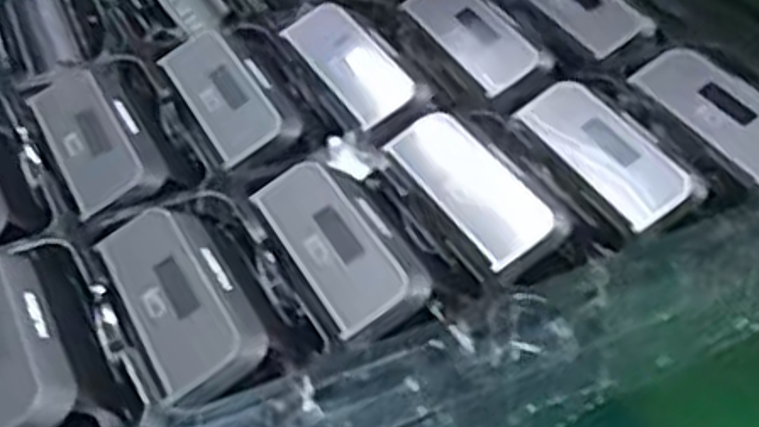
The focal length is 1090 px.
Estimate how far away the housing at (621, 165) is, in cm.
41.3
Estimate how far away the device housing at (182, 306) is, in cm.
35.2
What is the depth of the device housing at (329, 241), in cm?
37.3
